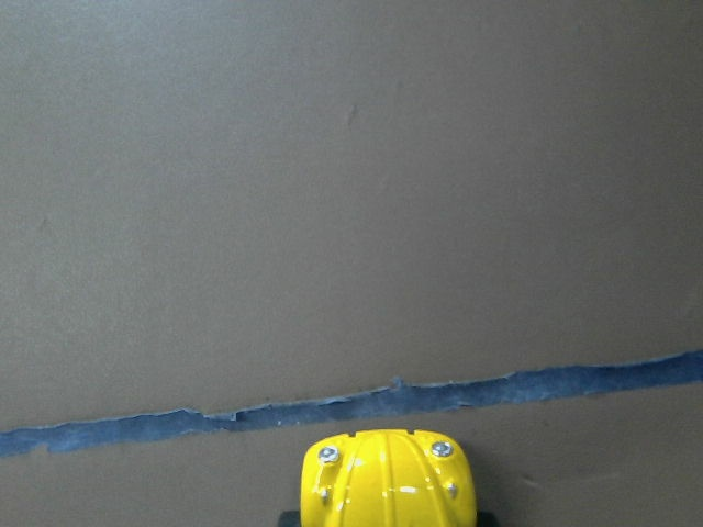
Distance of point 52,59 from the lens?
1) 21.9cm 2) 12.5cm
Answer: 1
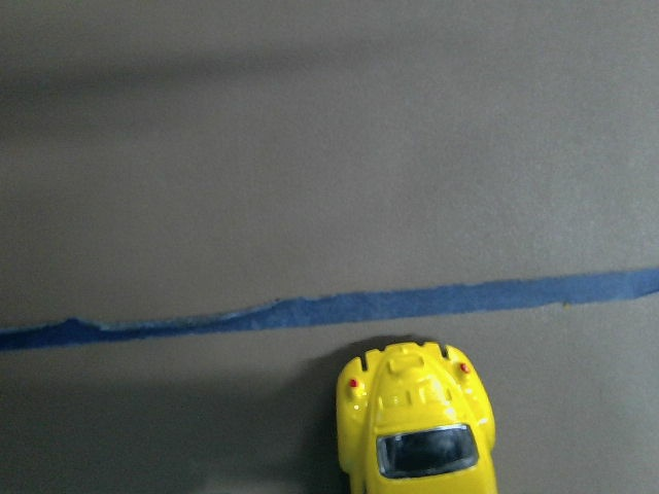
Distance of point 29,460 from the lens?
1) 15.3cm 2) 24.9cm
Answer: 1
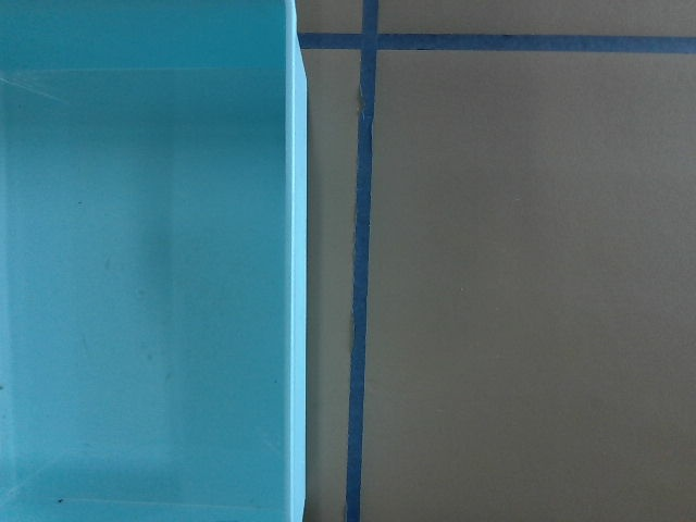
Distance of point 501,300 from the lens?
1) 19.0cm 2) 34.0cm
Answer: 2
